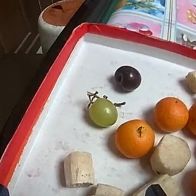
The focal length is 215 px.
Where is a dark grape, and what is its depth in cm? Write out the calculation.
Location: (127, 78)
Endpoints: (118, 67), (136, 88)
Span in pixels = sqrt((136 - 118)^2 + (88 - 67)^2) = 28 px
Real span ≈ 2.8 cm
Distance = focal length * real span / span in pixels = 215 * 2.8 / 28 = 21.5 cm
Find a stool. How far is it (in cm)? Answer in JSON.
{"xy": [60, 15], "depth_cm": 73.3}
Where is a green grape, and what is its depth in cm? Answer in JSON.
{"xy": [103, 111], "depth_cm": 19.4}
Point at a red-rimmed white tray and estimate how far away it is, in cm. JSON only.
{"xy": [41, 110], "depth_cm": 20.9}
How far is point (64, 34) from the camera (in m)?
0.320
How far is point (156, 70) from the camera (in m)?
0.243
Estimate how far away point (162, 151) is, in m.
0.163
